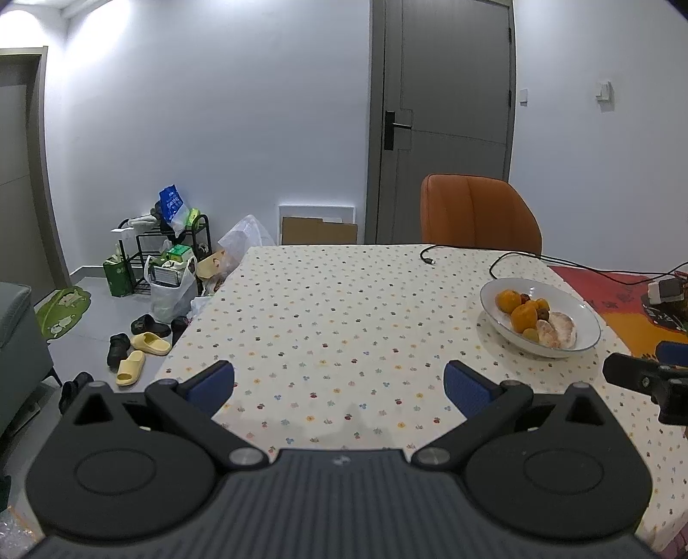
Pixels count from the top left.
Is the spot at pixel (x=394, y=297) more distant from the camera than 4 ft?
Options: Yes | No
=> No
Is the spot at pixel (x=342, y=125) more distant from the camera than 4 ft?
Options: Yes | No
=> Yes
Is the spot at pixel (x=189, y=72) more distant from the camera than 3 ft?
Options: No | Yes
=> Yes
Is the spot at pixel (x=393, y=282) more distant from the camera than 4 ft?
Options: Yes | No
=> No
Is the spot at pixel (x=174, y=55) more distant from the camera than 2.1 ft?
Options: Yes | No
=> Yes
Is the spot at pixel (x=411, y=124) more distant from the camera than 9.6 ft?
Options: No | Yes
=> No
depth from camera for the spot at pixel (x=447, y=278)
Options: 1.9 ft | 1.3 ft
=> 1.9 ft
